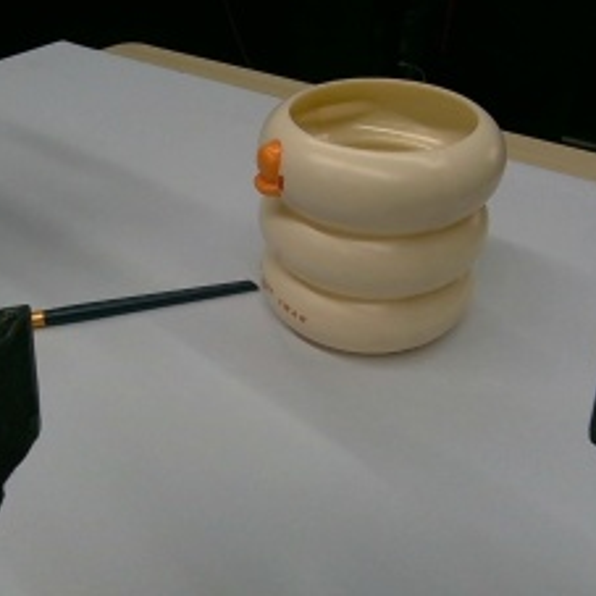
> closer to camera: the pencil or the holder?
holder
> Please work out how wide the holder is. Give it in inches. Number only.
3.7
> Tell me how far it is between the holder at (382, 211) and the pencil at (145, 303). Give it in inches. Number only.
5.4
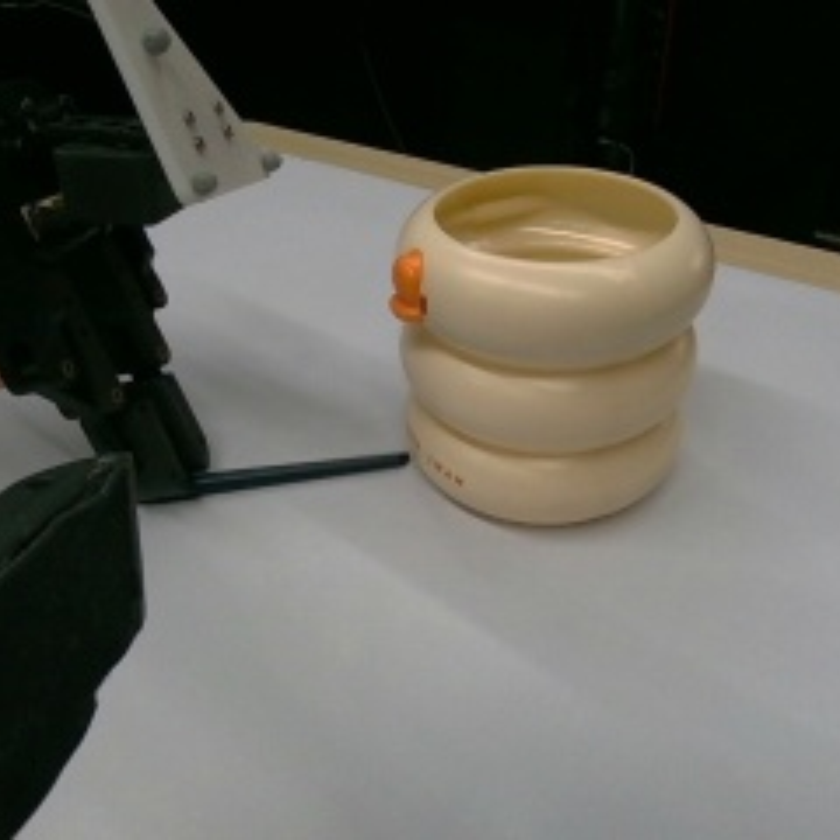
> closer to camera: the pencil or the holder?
holder
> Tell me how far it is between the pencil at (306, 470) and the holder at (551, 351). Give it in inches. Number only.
4.7
